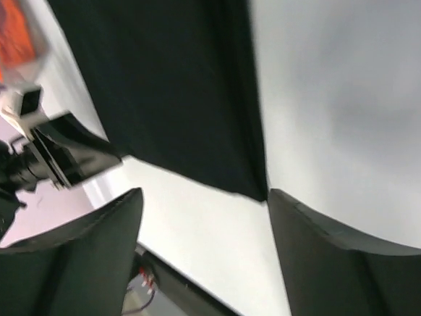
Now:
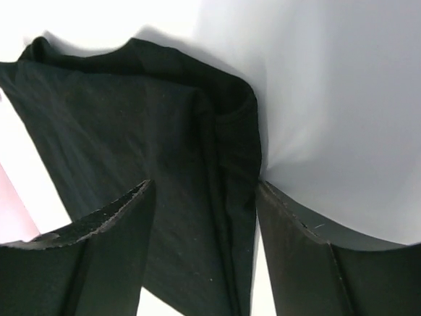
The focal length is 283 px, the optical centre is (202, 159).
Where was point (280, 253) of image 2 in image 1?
on the gripper
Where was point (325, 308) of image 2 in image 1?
on the gripper
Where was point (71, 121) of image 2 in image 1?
out of view
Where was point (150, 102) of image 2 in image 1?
out of view
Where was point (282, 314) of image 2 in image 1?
on the gripper
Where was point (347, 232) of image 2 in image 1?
on the gripper
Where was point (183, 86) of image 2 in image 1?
out of view
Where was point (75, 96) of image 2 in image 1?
out of view
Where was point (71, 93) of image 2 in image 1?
out of view
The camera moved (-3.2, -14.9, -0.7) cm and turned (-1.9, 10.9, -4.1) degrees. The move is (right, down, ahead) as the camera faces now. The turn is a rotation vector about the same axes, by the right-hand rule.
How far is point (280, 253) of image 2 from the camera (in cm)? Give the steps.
Same point in image 1: it moves with the camera, so can't triangulate
Depth by eye ≈ 11.1 cm
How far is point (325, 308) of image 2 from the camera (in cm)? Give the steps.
Same point in image 1: it moves with the camera, so can't triangulate
Depth by eye ≈ 7.0 cm
